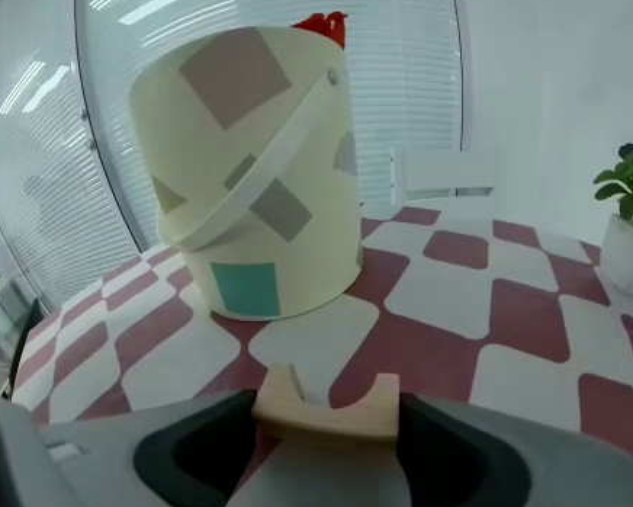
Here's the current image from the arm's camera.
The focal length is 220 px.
Is there a bucket in view? Return a boolean.
True
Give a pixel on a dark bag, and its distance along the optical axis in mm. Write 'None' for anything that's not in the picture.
None
Which of pixel <231, 302> and the pale wooden arch block is at the front, depth-wise? Write 'None' for anything that's not in the picture.
The pale wooden arch block.
